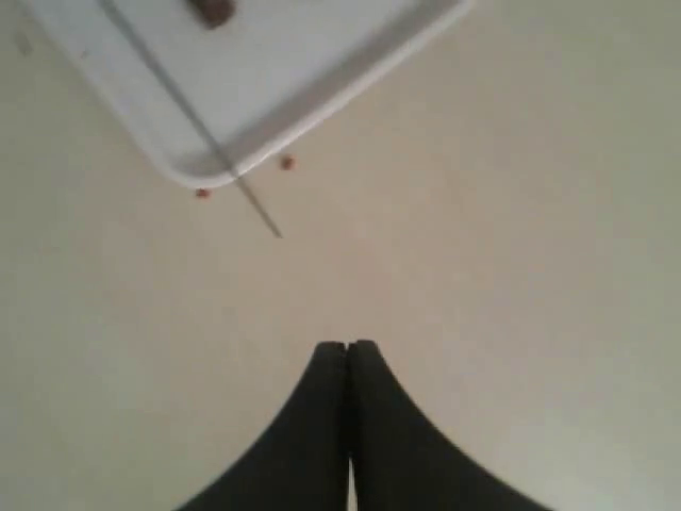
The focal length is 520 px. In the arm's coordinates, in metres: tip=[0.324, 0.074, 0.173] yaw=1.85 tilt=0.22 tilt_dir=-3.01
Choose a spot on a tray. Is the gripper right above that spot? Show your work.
Tray: pixel (263, 77)
Spot straight below the gripper: (325, 248)
Error right in the image ≈ -0.037 m
Error up in the image ≈ 0.097 m
Image right, in the arm's axes = (cos(yaw), sin(yaw)) = (cos(1.85), sin(1.85)) = (-0.276, 0.961)
Image up, in the arm's axes = (-sin(yaw), cos(yaw)) = (-0.961, -0.276)
Move = error right × image right + error up × image up = -0.037 × (-0.276, 0.961) + 0.097 × (-0.961, -0.276) = (-0.083, -0.062) m
Goal = tip + move = (0.324, 0.074) + (-0.083, -0.062) = (0.241, 0.012) m
Length of the move = √((-0.083)² + (-0.062)²) = 0.104 m
Lined up (within 0.02 m)? 0.104 ≥ 0.02, so no
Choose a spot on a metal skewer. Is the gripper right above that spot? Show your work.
Metal skewer: pixel (197, 125)
Spot straight below the gripper: (325, 248)
Error right in the image ≈ -0.073 m
Error up in the image ≈ 0.069 m
Image right, in the arm's axes = (cos(yaw), sin(yaw)) = (cos(1.85), sin(1.85)) = (-0.276, 0.961)
Image up, in the arm's axes = (-sin(yaw), cos(yaw)) = (-0.961, -0.276)
Move = error right × image right + error up × image up = -0.073 × (-0.276, 0.961) + 0.069 × (-0.961, -0.276) = (-0.046, -0.089) m
Goal = tip + move = (0.324, 0.074) + (-0.046, -0.089) = (0.278, -0.015) m
Length of the move = √((-0.046)² + (-0.089)²) = 0.100 m
Lined up (within 0.02 m)? 0.100 ≥ 0.02, so no
